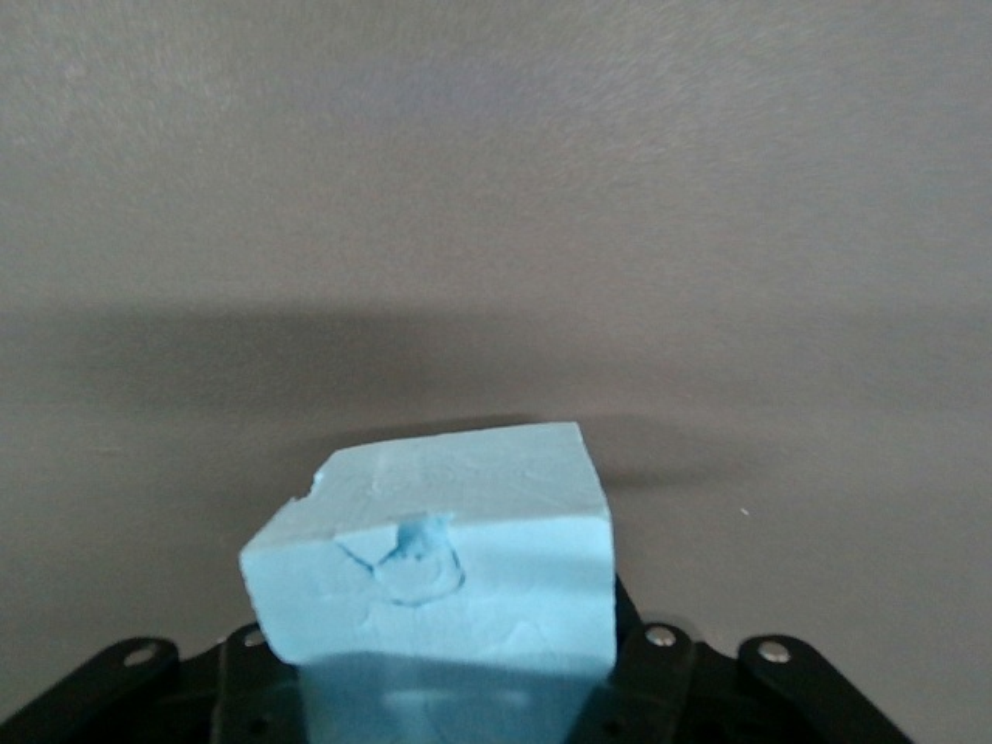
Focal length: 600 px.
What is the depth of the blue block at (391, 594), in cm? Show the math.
True size ≈ 6.0 cm
Edge pixels: (255, 606), (613, 577)
Size in the image = sqrt((613 - 255)^2 + (606 - 577)^2) = 359 px
Depth = focal length * true size / size in the image = 600 * 6.0 / 359 = 10.0 cm
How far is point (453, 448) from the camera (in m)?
0.14
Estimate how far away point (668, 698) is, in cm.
9.2
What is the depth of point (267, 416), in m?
0.18
